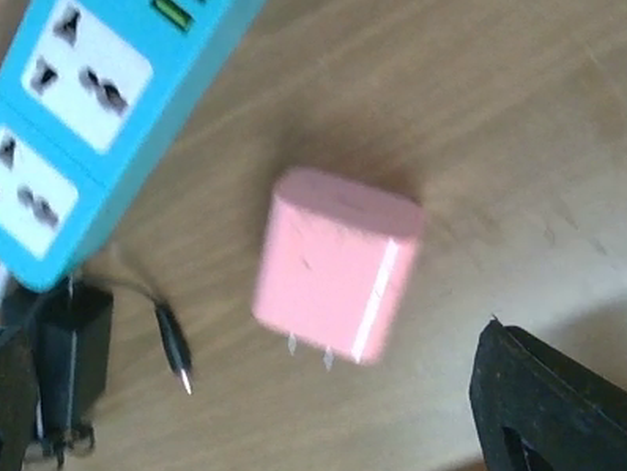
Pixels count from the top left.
- Suppose the image were accidentally flipped horizontally. Would the strip then show up to the right or left of the plug?
- Right
- If a tool must reach the plug from the side facing the strip, is that right or left, from the camera's view?
- Left
- If a loop walks image rows from top to bottom, which of the plug or the strip does it hit last?
- The plug
